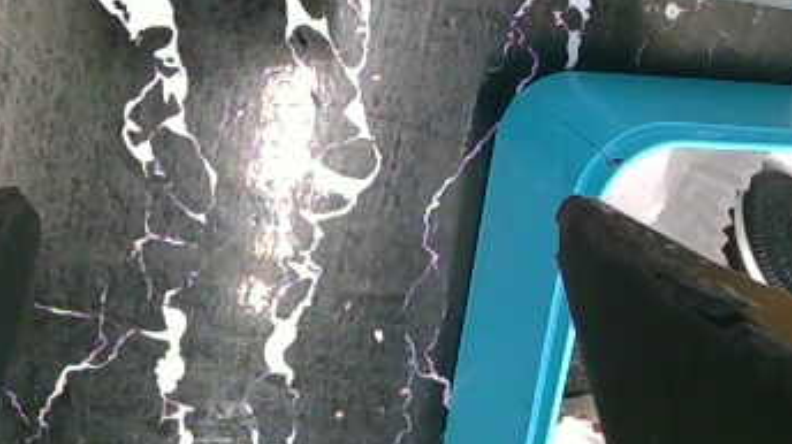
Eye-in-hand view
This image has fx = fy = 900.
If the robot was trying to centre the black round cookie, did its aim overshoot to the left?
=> Yes
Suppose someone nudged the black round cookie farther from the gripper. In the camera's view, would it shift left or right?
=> Right
